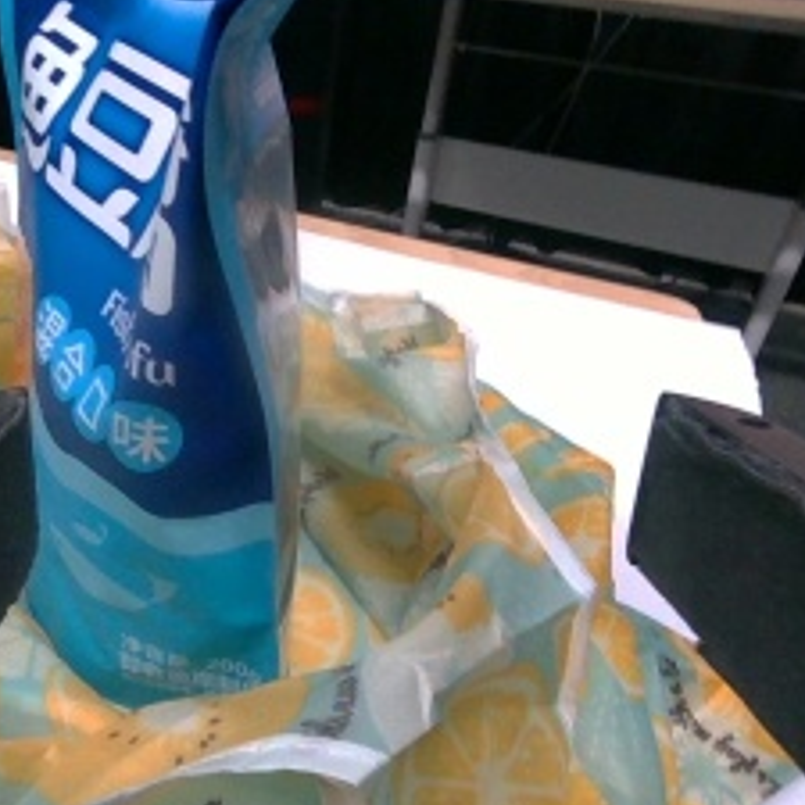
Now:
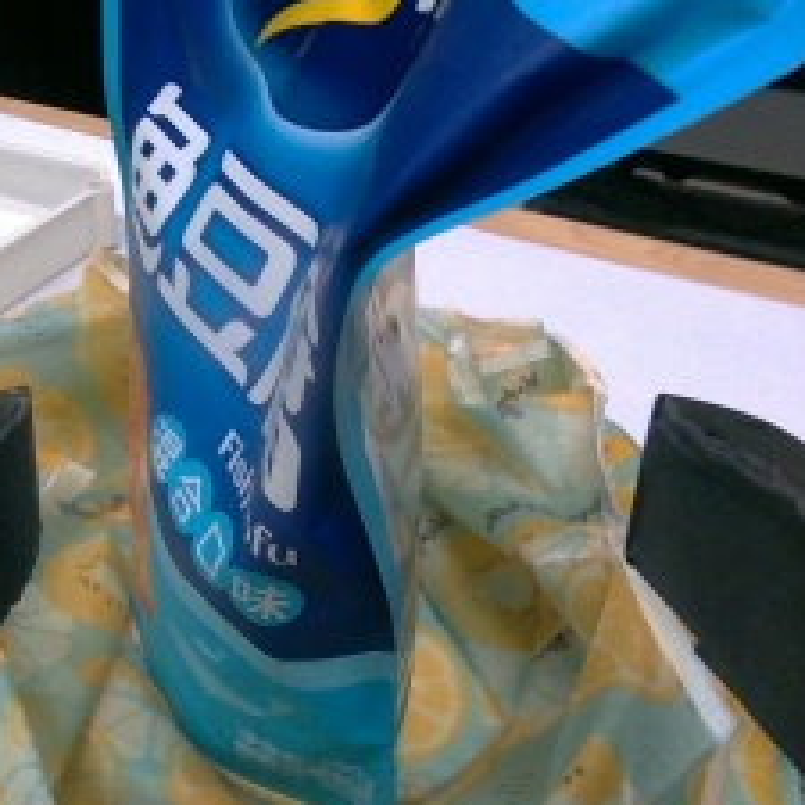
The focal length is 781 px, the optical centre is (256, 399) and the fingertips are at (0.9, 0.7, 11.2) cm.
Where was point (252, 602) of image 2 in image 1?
[131, 443]
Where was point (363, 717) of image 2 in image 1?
[246, 592]
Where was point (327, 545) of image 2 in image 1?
[205, 361]
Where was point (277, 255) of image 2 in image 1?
[159, 120]
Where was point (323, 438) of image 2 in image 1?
[196, 225]
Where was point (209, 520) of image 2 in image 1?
[91, 378]
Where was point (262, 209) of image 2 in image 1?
[147, 80]
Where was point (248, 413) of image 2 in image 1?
[131, 269]
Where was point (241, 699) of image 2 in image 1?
[124, 590]
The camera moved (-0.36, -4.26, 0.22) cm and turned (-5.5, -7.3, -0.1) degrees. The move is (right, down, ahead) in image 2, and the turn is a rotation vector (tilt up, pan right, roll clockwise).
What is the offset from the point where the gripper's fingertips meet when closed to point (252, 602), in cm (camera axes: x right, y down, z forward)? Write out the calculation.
In image 1: (131, 443)
Lens distortion: small
Corrected for the turn = (131, 443) rotated by (5.5, 7.3, 0.1) degrees = (232, 368)
Disparity in y = 368 - 602 = -234 px
Pixels from centre = 368 - 399 = -31 px
Depth = (focal length × move down - pixels from centre × move ahead) / disparity = (781 × (-4.26) - (-31) × 0.22) / (-234) = (-3327.06 - (-6.82)) / (-234) = -3320.24 / (-234) = 14.2 cm
Right of the camera = (x - centre x) × depth / focal length = (252 - 256) × 14.2 / 781 = -0.1 cm
Down from the camera = (y - centre y) × depth / focal length = (602 - 399) × 14.2 / 781 = 3.7 cm
Offset = (right, down, depth) - fingertips = (-0.1, 3.7, 14.2) - (0.9, 0.7, 11.2) = (-1.0, 3.0, 3.0) cm
Between the fingers? no
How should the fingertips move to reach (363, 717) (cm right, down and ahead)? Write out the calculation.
In image 1: (246, 592)
Lens distortion: small
Corrected for the turn = (246, 592) rotated by (5.5, 7.3, 0.1) degrees = (345, 515)
Disparity in y = 515 - 717 = -202 px
Pixels from centre = 515 - 399 = 116 px
Depth = (focal length × move down - pixels from centre × move ahead) / disparity = (781 × (-4.26) - 116 × 0.22) / (-202) = (-3327.06 - 25.52) / (-202) = -3352.58 / (-202) = 16.6 cm
Right of the camera = (x - centre x) × depth / focal length = (363 - 256) × 16.6 / 781 = 2.3 cm
Down from the camera = (y - centre y) × depth / focal length = (717 - 399) × 16.6 / 781 = 6.8 cm
Offset = (right, down, depth) - fingertips = (2.3, 6.8, 16.6) - (0.9, 0.7, 11.2) = (1.4, 6.1, 5.4) cm
Between the fingers? no
